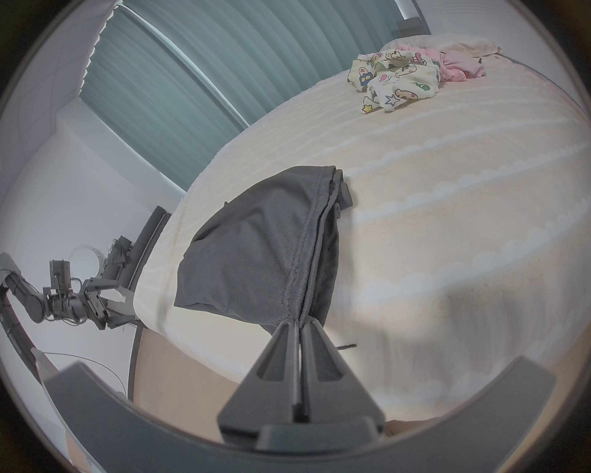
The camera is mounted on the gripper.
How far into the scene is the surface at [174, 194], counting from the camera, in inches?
81.3 in
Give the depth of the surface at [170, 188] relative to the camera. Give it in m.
2.008 m
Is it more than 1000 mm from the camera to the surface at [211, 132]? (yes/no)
yes
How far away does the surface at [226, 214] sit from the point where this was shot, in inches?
9.3 in
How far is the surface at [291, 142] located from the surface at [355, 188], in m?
0.272 m
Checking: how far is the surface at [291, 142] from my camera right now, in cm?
36.3 cm
